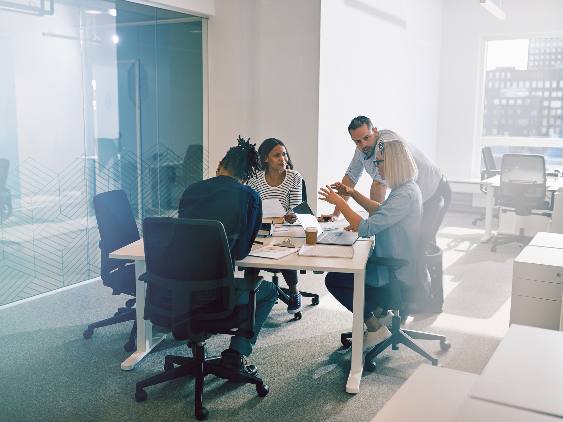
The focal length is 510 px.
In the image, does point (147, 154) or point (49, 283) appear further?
point (147, 154)

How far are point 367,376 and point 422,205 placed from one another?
979mm

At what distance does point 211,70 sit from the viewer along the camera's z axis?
18.1ft

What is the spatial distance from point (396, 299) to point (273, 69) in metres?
3.23

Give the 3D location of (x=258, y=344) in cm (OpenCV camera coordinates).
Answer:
(-15, 84, 320)

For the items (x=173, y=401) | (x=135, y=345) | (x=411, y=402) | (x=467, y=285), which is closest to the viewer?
(x=411, y=402)

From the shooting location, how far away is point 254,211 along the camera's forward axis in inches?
98.4

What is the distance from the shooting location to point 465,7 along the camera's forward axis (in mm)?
8510

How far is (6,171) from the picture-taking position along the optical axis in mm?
3767

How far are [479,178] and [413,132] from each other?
1.79m

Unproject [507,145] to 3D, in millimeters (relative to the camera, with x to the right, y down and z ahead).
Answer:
(3762, -1087, 8588)

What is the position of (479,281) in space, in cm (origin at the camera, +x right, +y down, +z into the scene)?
(181, 64, 469)

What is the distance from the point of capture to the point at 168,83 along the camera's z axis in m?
5.04

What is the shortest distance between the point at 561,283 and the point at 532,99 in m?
6.27

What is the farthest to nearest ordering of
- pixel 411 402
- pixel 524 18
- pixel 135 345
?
pixel 524 18 → pixel 135 345 → pixel 411 402

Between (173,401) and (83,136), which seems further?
(83,136)

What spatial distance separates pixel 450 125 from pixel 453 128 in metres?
0.07

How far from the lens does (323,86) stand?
5.06 metres

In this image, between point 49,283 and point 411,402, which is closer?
point 411,402

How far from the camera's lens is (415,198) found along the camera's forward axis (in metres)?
2.73

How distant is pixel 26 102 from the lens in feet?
12.6

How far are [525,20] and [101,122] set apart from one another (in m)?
6.91

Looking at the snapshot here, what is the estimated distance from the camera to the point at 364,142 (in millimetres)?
3663
